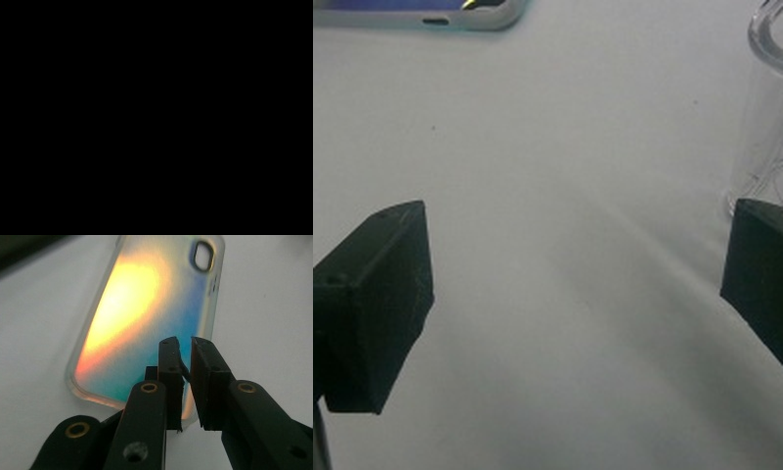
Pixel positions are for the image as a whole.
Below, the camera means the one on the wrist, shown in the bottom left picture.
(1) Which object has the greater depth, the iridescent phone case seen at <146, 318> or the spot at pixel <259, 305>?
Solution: the spot at pixel <259, 305>
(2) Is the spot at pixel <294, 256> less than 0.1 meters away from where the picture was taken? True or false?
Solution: false
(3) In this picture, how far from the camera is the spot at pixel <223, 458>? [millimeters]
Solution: about 127 millimeters
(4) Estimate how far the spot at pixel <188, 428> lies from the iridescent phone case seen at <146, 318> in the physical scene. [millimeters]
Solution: about 70 millimeters
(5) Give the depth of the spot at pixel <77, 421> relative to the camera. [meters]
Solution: about 0.061 meters
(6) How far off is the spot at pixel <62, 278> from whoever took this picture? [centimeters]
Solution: about 11.8 centimeters
